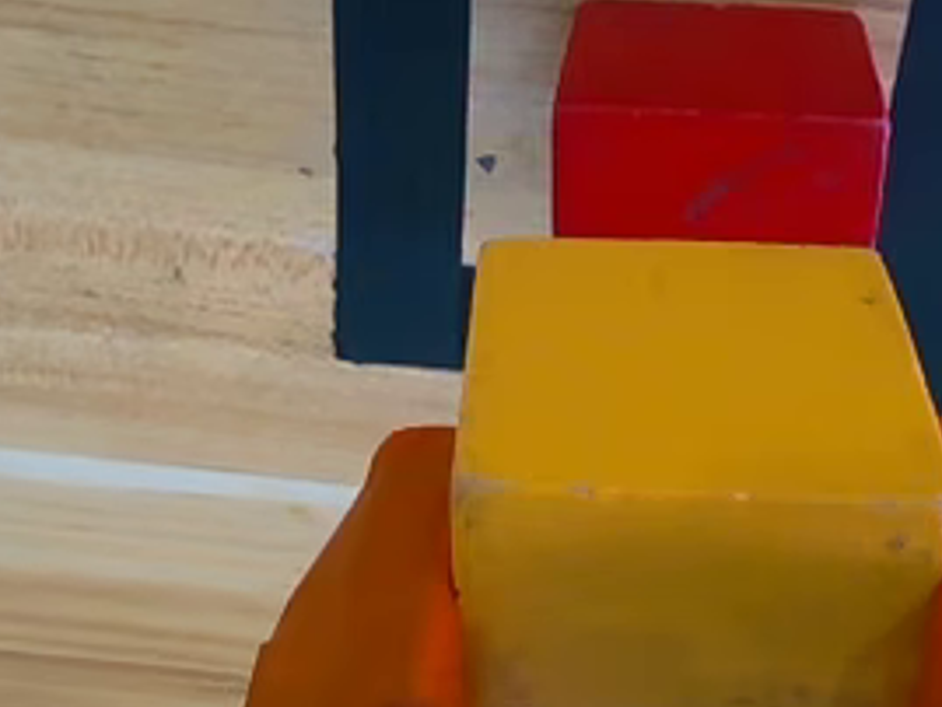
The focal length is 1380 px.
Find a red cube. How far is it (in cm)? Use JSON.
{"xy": [719, 117], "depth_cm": 16.0}
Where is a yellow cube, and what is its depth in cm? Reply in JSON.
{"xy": [705, 460], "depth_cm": 12.1}
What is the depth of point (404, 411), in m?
0.235
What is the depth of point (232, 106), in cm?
20.6
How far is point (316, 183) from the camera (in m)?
0.212
